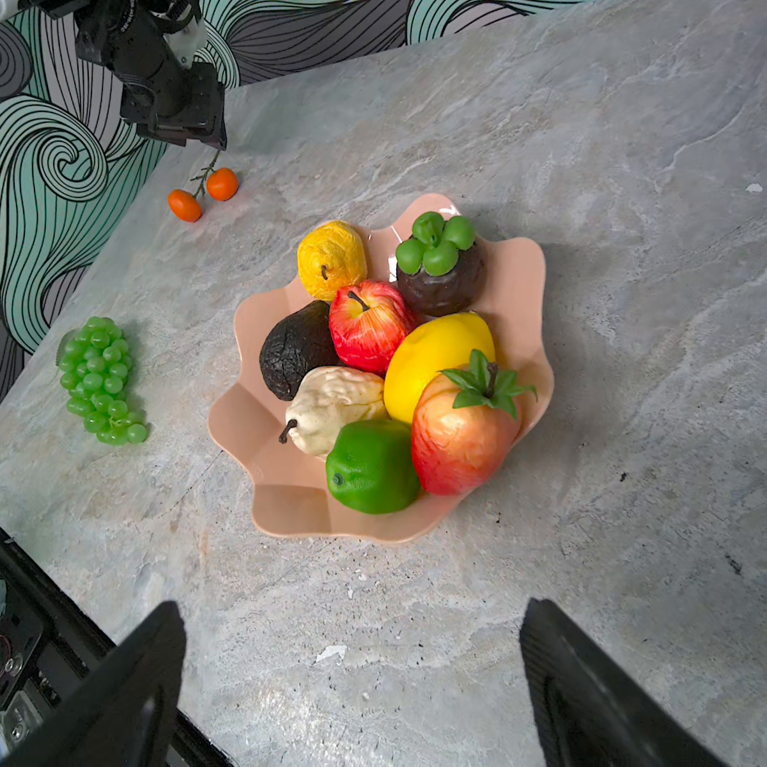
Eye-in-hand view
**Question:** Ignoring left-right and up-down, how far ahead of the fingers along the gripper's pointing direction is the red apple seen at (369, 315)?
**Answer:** 21.9cm.

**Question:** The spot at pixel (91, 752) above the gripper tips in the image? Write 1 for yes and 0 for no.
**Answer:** 0.

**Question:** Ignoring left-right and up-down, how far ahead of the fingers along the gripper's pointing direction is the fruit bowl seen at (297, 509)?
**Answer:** 15.3cm.

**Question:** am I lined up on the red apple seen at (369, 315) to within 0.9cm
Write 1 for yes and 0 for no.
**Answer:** 0

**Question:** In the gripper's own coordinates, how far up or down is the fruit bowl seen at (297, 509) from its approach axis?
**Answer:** 11.1cm down.

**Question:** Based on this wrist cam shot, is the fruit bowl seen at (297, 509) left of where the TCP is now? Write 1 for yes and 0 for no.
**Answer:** 1

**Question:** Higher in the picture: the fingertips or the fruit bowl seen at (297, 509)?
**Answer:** The fruit bowl seen at (297, 509).

